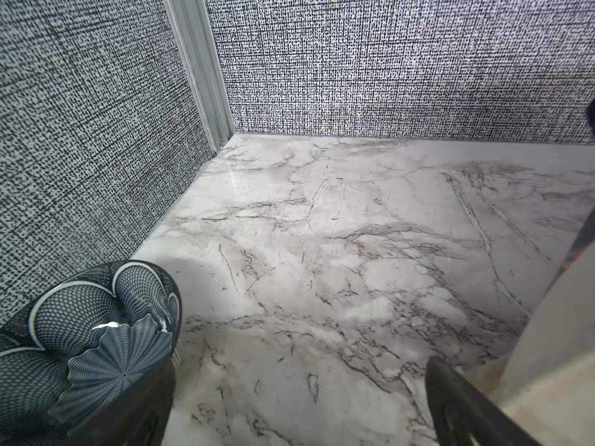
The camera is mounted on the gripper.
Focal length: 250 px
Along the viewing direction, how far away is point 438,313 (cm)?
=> 19.7
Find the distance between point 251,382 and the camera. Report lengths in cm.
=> 17.0
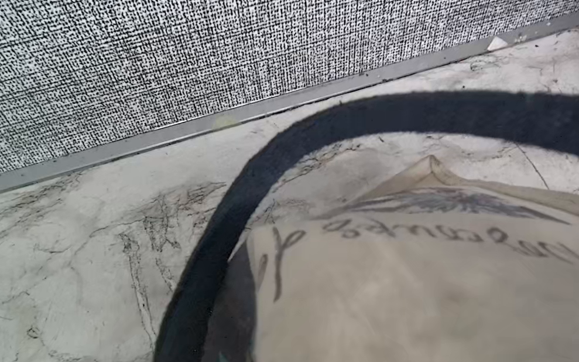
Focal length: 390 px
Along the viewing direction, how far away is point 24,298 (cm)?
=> 32.5
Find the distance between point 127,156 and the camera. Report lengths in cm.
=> 40.4
